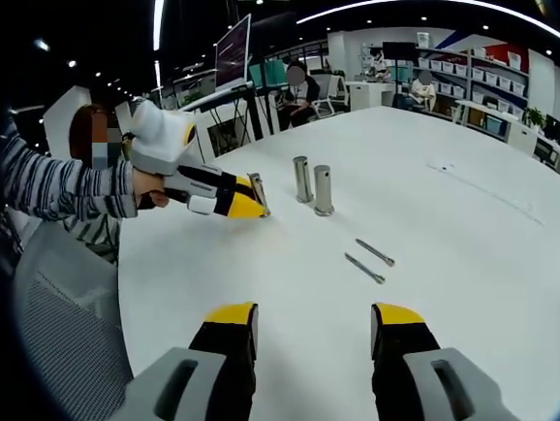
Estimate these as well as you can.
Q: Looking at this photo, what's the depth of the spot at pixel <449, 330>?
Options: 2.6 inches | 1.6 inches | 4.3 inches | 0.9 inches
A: 4.3 inches
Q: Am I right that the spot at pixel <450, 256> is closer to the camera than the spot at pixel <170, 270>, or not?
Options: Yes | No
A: Yes
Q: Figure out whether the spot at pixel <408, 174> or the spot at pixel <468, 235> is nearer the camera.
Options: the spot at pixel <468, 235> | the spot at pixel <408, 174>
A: the spot at pixel <468, 235>
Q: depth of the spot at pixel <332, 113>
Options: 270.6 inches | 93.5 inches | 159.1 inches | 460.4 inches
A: 93.5 inches
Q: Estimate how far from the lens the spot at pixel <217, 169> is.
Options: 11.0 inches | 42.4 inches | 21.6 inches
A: 11.0 inches
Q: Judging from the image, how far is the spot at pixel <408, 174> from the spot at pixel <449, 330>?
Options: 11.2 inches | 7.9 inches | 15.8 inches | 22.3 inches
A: 11.2 inches
